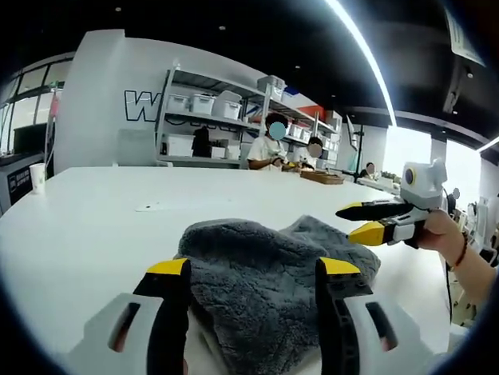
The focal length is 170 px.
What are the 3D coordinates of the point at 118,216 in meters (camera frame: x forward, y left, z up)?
(0.261, 0.263, -0.058)

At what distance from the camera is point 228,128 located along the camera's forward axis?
9.463ft

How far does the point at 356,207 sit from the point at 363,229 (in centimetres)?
9.3

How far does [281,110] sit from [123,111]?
2793 millimetres

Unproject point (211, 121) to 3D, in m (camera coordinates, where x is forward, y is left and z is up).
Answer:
(2.527, 0.617, 1.050)

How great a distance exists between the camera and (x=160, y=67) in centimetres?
182.0

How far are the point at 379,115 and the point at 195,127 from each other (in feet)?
17.557

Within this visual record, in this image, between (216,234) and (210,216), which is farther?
(210,216)

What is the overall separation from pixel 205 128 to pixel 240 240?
2.478 meters

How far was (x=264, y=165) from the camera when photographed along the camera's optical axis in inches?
61.04

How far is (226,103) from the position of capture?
2.019 m

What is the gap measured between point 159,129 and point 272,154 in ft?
4.217

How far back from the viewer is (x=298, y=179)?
44.71 inches

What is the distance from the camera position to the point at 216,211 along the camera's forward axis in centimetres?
39.2

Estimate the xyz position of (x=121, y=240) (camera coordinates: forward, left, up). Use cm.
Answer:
(19.8, 19.9, -8.2)

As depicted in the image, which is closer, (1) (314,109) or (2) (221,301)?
(2) (221,301)

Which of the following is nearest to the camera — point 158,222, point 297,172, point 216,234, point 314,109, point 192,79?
point 216,234

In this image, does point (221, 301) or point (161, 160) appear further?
point (161, 160)

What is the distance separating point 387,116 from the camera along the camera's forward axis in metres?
3.614

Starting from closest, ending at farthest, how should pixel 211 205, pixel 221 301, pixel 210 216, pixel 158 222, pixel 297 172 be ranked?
pixel 221 301, pixel 158 222, pixel 210 216, pixel 211 205, pixel 297 172

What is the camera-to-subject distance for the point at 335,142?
4.351 metres

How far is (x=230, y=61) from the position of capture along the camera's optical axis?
2.469m

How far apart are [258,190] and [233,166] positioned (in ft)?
7.424
